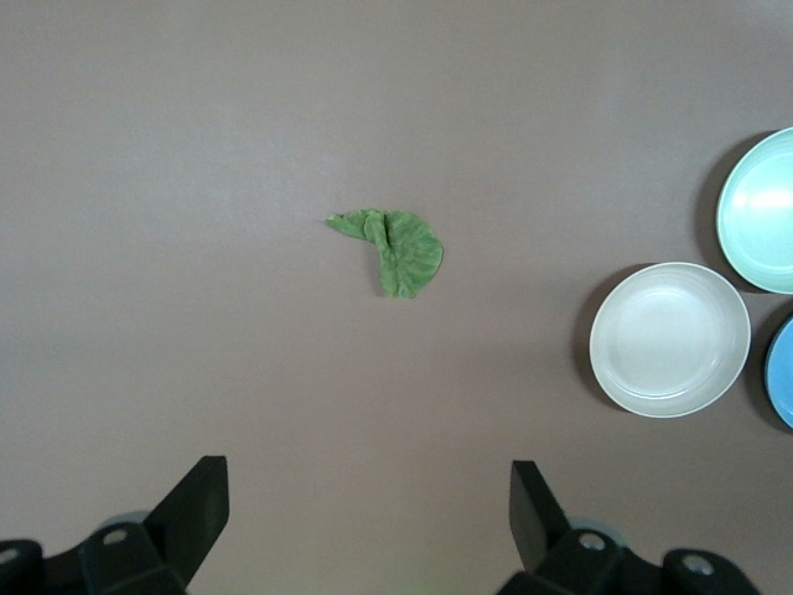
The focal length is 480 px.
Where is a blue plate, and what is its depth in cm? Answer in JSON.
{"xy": [756, 201], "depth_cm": 57.8}
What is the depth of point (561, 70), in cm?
56.7
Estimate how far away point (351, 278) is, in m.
0.607
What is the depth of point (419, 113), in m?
0.576
